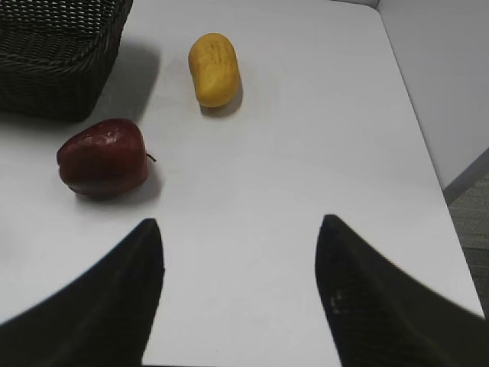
Prompt: What does the red apple measure across? Report lengths in inches. Format: JSON
Response: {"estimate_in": 3.1}

Prompt: Depth reading at the red apple? Report lengths in inches. Format: JSON
Response: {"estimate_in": 13.3}

Prompt: Give me the range from the camera to the yellow-orange oval fruit. Report lengths in inches. Format: JSON
Response: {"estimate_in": 17.8}

